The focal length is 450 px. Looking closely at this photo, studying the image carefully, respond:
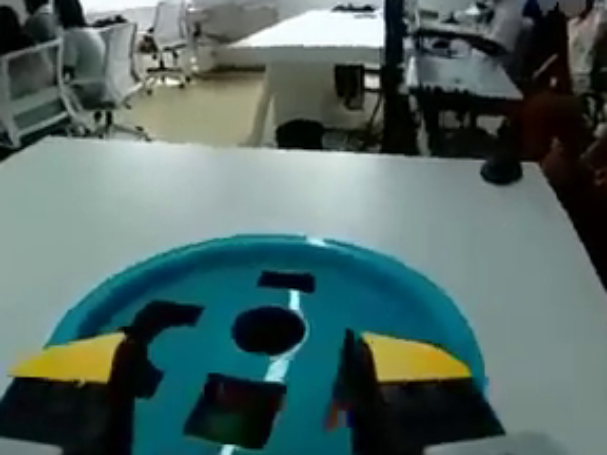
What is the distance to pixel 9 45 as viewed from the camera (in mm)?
1890

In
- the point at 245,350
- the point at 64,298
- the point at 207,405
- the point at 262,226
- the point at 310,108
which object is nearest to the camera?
the point at 207,405

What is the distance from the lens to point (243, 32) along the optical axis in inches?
173.38

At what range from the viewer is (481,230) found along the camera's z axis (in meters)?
0.627

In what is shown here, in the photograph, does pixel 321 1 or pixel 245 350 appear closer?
pixel 245 350

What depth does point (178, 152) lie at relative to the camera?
0.900 metres

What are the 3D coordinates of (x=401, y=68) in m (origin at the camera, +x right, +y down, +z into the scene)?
(0.253, -0.383, 1.037)

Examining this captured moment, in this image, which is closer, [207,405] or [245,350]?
[207,405]

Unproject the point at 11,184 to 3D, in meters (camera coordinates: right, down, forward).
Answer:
(-0.593, -0.069, 0.766)

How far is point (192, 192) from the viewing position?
748mm

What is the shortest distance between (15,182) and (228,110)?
2.892 m

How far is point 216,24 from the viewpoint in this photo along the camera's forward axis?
171.27 inches

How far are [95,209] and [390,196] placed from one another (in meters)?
0.493

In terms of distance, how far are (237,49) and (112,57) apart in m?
0.929

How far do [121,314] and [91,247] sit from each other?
1.432 feet

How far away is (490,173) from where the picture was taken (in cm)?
76.0

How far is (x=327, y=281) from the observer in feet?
0.797
